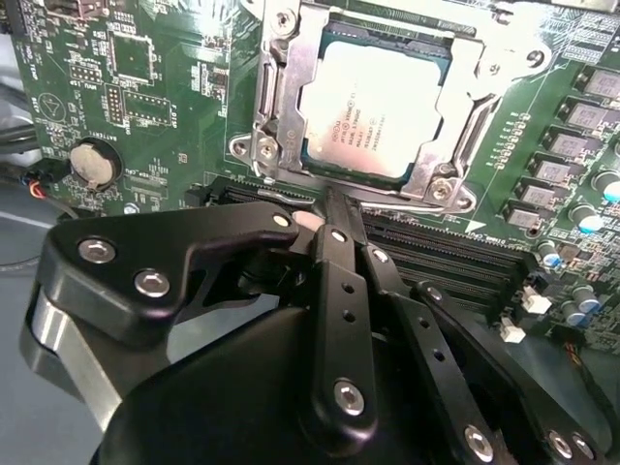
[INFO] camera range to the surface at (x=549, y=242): 0.161 m
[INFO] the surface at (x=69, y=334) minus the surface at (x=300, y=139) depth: -0.078 m
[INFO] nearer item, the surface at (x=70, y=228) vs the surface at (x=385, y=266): the surface at (x=70, y=228)
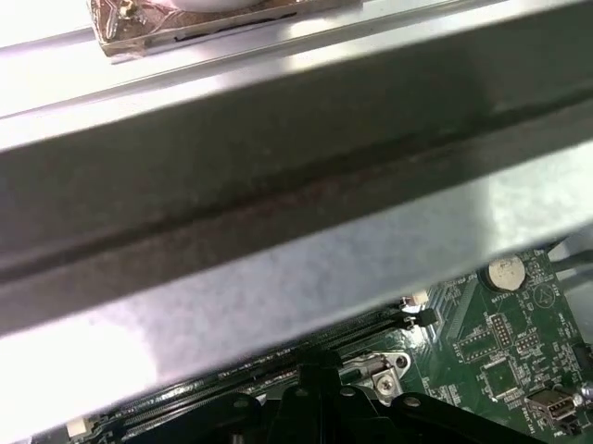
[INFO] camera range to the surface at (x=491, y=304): 0.186 m
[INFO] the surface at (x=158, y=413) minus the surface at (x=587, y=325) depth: -0.045 m
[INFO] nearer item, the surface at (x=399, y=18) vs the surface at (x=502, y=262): the surface at (x=502, y=262)
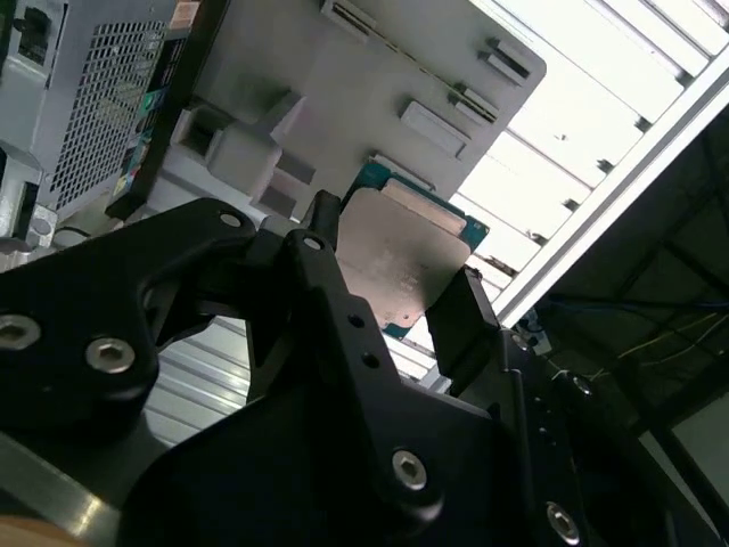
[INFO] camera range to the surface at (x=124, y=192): 0.356 m
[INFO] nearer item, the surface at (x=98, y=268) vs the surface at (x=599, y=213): the surface at (x=98, y=268)
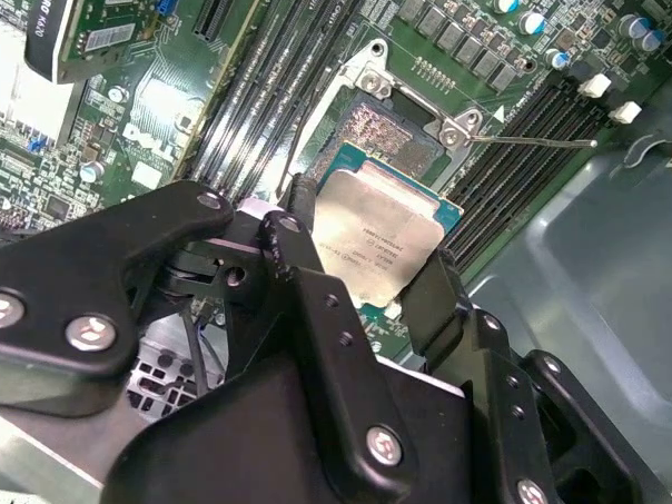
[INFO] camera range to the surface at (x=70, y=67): 0.149 m
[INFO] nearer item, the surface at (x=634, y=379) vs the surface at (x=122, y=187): the surface at (x=634, y=379)
